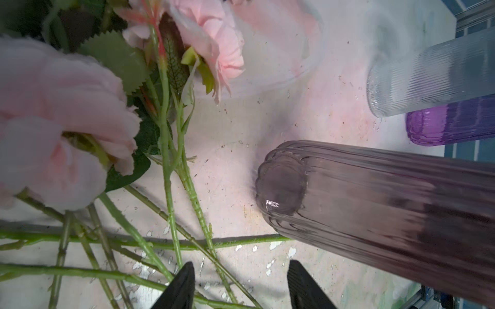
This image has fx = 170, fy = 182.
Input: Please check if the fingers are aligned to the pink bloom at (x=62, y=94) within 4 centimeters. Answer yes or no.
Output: no
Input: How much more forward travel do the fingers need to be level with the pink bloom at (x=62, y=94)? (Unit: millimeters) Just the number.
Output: 10
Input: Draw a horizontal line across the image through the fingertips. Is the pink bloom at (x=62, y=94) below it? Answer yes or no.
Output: no
